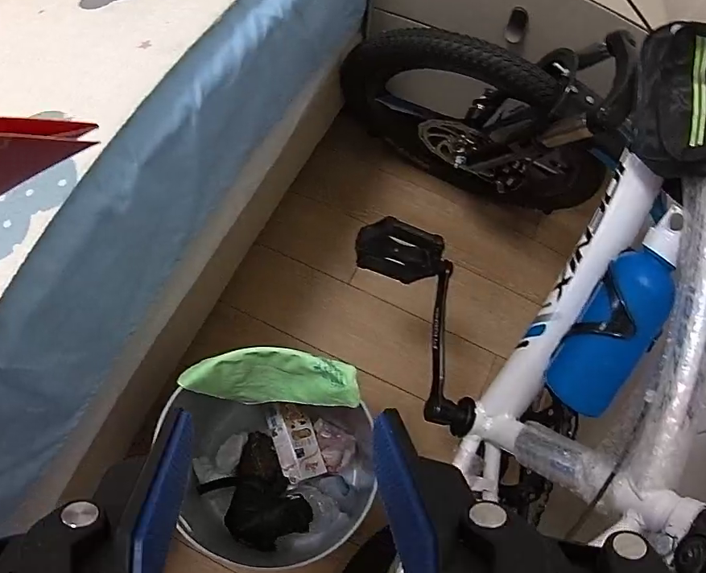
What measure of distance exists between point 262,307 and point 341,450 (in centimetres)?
27.4

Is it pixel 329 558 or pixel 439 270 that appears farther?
pixel 329 558

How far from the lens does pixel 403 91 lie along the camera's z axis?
0.74 meters

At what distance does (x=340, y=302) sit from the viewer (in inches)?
32.36

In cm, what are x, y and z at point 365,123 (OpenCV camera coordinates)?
(2.8, -28.8, 85.0)

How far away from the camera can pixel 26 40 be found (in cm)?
37.5

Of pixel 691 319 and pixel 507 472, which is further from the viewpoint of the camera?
pixel 507 472

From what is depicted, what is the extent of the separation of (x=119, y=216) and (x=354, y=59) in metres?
0.47

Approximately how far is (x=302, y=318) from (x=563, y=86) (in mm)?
528

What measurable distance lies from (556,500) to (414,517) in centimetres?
43.3

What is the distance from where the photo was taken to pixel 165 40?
37.0 centimetres

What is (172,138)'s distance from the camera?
377 mm

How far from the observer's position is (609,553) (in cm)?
6.8

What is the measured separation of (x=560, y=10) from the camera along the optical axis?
0.55m

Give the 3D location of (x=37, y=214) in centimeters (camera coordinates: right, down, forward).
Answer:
(-21.4, -5.2, 28.8)

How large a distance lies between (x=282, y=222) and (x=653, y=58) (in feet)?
2.17

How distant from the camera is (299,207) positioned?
0.89 metres

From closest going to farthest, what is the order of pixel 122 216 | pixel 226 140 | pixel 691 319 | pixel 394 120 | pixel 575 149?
pixel 691 319, pixel 122 216, pixel 226 140, pixel 575 149, pixel 394 120

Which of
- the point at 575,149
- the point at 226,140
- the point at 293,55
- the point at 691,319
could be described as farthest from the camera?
the point at 575,149

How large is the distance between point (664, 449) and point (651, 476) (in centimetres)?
2.0

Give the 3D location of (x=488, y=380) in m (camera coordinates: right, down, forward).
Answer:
(0.226, 0.152, 0.791)

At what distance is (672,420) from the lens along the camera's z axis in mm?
284

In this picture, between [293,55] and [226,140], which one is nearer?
[226,140]
